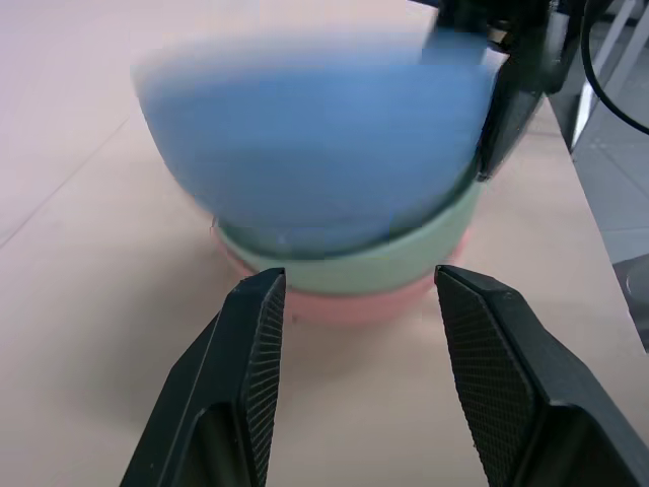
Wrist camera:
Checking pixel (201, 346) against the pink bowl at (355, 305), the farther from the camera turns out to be the pink bowl at (355, 305).
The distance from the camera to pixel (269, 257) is 15.0 centimeters.
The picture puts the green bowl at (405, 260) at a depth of 14.6 centimeters.
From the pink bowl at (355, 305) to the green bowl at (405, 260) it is 2.8 centimeters.
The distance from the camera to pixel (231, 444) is 6.0 centimeters.
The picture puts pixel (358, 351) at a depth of 17.1 centimeters.
